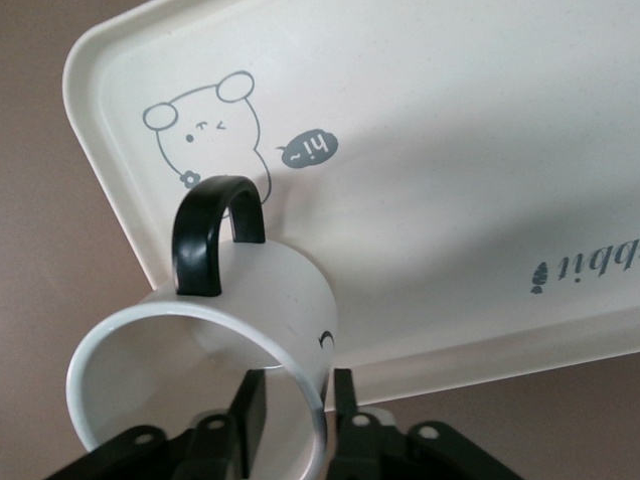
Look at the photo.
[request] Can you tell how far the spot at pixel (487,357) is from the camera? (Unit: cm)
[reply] 20.8 cm.
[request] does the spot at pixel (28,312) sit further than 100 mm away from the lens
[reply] Yes.
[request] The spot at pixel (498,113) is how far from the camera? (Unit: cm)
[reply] 17.3 cm.
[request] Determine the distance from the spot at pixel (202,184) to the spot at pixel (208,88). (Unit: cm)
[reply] 6.5 cm.
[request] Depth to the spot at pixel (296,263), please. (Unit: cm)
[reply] 18.5 cm.
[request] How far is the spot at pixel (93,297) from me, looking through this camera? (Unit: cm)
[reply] 23.1 cm.
